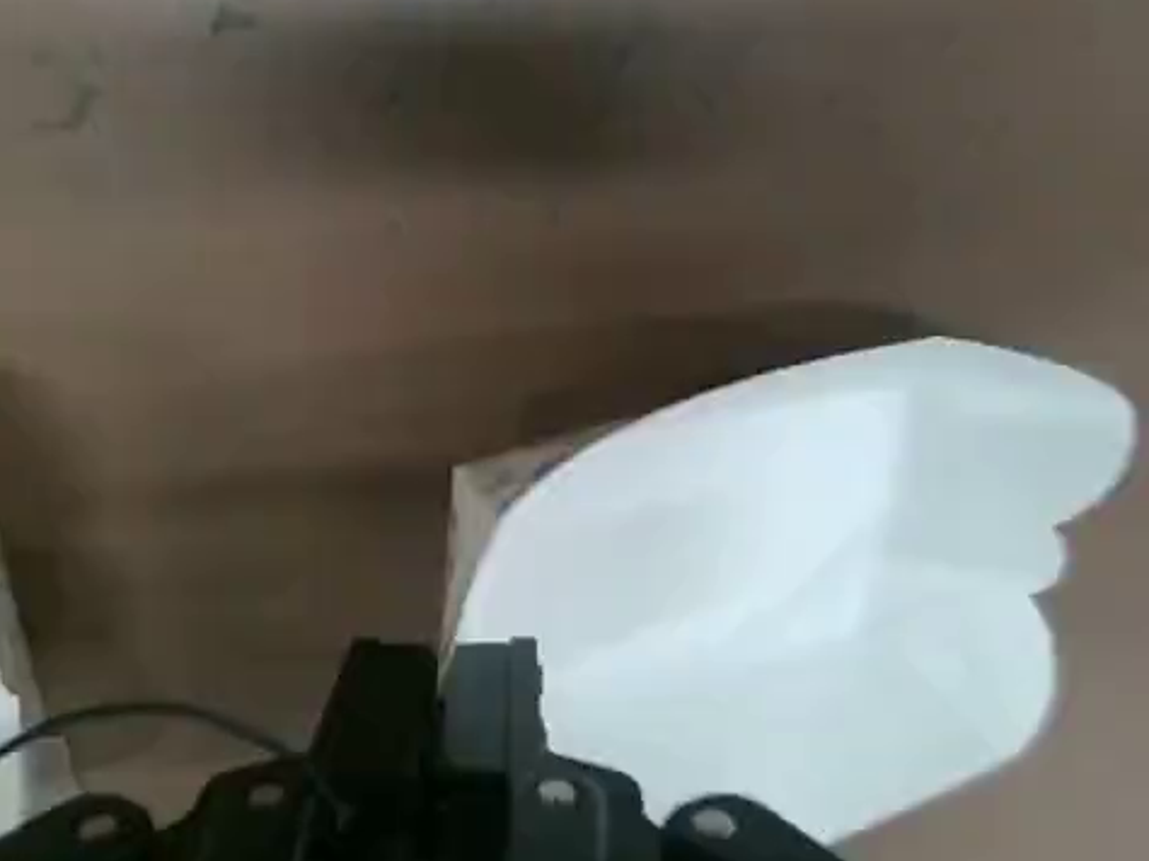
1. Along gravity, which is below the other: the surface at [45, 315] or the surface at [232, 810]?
the surface at [45, 315]
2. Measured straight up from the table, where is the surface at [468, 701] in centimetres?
9.0 cm
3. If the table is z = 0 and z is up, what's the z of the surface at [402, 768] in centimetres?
10.5 cm
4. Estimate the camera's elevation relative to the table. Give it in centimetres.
18.9 cm
